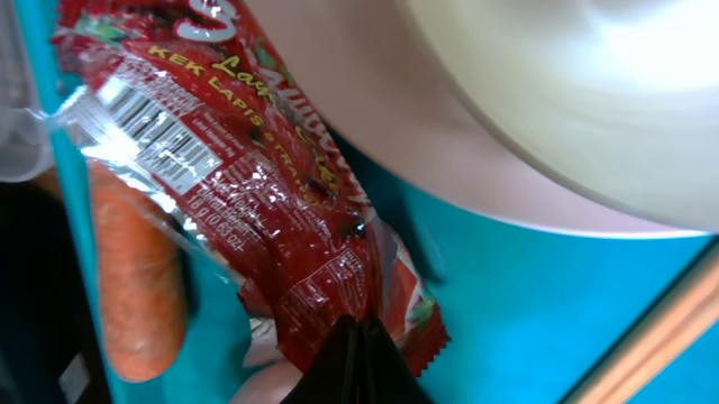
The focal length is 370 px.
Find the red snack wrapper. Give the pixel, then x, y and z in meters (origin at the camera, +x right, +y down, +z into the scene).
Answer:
(253, 202), at (-0.028, 0.000, 0.095)

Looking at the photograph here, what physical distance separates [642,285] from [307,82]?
0.119 meters

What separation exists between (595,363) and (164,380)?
0.193m

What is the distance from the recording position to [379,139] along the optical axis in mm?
85

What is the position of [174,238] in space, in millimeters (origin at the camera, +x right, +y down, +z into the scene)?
(-62, 12, 120)

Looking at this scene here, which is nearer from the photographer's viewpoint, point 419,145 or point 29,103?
point 419,145

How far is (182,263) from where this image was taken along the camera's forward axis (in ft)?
0.441

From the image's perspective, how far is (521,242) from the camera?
11.4 centimetres

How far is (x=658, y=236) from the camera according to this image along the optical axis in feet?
0.277

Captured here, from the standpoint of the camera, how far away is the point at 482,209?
87 mm

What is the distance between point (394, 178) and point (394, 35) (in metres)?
0.042

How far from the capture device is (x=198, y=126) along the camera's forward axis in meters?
0.088

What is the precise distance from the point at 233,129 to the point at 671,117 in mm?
102

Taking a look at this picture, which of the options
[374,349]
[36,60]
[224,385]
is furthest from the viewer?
[224,385]

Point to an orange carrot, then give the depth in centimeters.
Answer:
(134,279), 11.7 centimeters

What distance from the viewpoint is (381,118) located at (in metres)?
0.085

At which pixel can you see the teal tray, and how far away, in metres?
(539, 293), 0.122 metres

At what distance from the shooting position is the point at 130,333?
0.404ft

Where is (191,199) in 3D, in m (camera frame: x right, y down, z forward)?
(-0.043, -0.001, 0.093)

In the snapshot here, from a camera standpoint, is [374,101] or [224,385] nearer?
[374,101]
